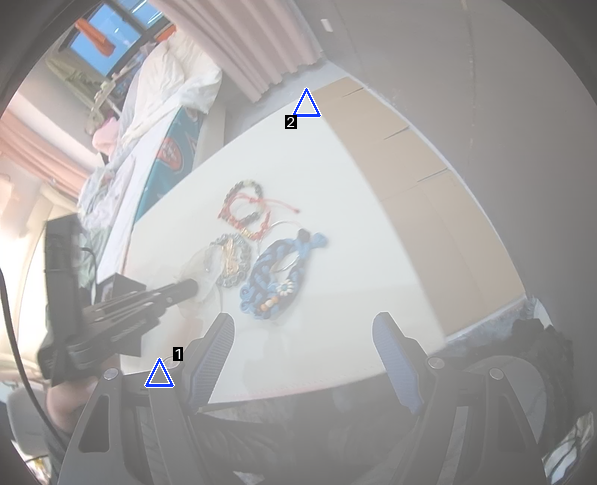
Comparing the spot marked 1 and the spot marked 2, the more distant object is the spot marked 2.
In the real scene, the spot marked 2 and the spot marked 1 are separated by thirty-six centimetres, point to point.
